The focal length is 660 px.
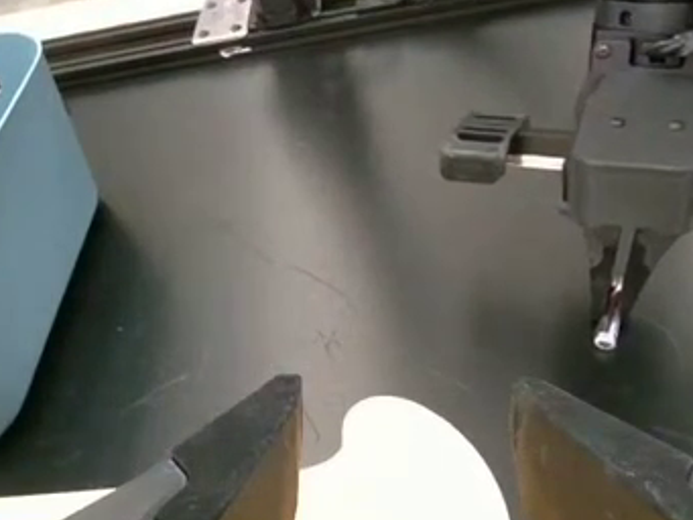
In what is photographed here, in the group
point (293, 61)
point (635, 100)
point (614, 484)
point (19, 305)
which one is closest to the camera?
point (614, 484)

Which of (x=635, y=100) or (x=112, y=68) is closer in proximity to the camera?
(x=635, y=100)

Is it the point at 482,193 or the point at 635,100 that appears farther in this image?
the point at 482,193

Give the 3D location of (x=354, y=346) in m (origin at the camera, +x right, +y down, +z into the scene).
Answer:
(0.004, 0.049, 0.368)

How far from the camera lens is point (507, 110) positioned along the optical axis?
1.595ft

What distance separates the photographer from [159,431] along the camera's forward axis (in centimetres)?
35.3

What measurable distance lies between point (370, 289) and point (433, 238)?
0.05 m

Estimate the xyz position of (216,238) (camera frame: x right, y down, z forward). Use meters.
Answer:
(-0.088, -0.014, 0.448)

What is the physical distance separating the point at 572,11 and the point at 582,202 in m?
0.36

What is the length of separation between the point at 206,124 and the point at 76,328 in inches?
8.19

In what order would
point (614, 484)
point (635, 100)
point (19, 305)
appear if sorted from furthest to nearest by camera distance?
point (19, 305)
point (635, 100)
point (614, 484)

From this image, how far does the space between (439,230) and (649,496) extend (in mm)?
355

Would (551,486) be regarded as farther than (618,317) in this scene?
No

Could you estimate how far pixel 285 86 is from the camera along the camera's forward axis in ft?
1.84

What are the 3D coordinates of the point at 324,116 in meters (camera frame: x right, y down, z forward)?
(-0.018, -0.111, 0.521)

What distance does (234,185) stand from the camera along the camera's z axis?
1.587ft

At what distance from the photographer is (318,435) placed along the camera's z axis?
0.33 meters

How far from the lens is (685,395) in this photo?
0.31 m

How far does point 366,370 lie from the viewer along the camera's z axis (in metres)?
0.35

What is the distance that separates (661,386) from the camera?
1.041 ft

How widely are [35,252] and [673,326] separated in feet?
1.20

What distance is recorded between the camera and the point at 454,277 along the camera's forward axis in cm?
38.8

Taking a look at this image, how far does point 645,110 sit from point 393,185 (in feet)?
0.69
